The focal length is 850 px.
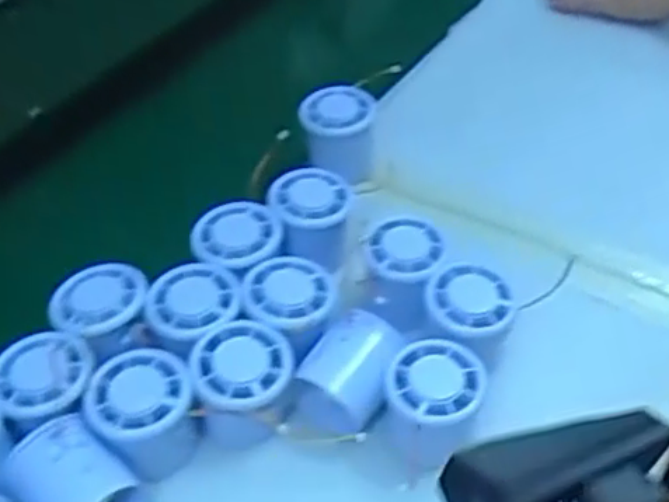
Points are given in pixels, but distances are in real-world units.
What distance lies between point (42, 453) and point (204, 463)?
0.296 feet

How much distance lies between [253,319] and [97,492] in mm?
126

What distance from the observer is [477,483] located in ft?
0.77

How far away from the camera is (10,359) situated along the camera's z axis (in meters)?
0.48

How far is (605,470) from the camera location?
238 millimetres

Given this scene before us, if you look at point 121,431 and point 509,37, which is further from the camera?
point 509,37

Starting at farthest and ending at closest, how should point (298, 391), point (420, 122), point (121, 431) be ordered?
point (420, 122) → point (298, 391) → point (121, 431)

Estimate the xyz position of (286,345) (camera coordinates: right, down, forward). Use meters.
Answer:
(-0.027, 0.055, 0.496)

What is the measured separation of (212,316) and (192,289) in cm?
2.4

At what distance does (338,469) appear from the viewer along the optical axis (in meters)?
0.51

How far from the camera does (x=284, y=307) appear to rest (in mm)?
508

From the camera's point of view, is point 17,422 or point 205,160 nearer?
point 17,422

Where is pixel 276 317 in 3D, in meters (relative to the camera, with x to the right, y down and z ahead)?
(-0.034, 0.039, 0.502)

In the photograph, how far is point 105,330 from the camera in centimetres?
50.4

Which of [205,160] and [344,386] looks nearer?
[344,386]

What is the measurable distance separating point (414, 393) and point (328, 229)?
13.5 cm

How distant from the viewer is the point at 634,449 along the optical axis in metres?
0.25

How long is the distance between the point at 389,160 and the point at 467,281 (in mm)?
184

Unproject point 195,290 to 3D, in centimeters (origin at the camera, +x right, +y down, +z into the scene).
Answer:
(-8.4, 2.4, 52.2)

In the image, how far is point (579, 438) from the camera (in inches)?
9.87

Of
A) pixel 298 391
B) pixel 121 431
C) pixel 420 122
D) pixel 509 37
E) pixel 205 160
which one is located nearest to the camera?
pixel 121 431

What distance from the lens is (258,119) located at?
1393 millimetres

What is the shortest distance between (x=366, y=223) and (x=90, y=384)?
0.20m
